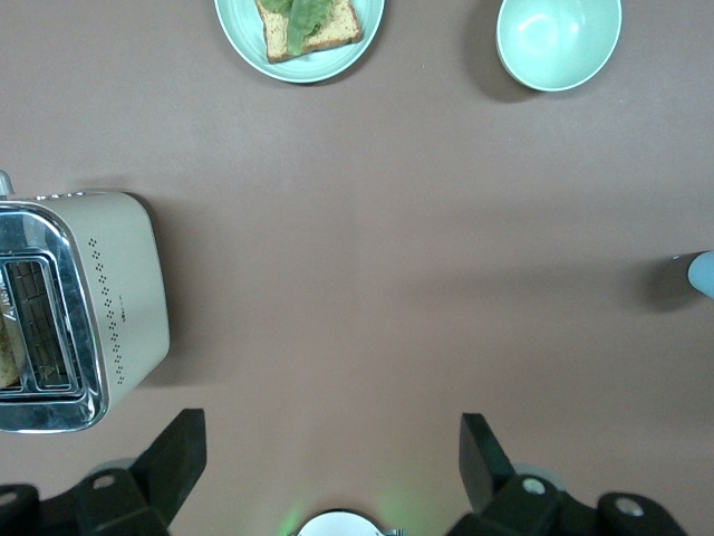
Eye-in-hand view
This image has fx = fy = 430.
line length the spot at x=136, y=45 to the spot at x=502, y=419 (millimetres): 716
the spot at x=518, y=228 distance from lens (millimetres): 581
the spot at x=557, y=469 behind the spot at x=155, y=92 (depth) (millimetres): 128
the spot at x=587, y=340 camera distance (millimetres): 619
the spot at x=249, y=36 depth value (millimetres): 518
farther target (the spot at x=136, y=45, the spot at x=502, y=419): spot at x=502, y=419
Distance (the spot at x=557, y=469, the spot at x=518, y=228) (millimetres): 392
